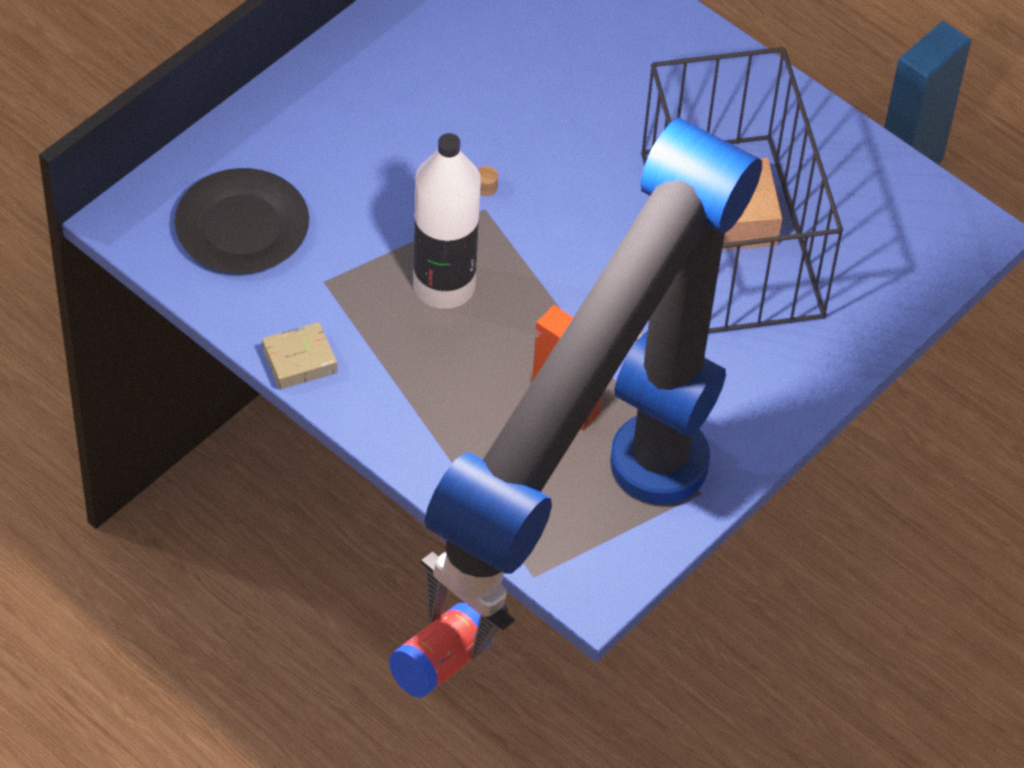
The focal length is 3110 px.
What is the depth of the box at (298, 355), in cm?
429.5
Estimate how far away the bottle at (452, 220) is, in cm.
424.5
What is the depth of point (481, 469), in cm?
356.4
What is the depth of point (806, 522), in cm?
511.1
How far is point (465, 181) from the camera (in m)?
4.16
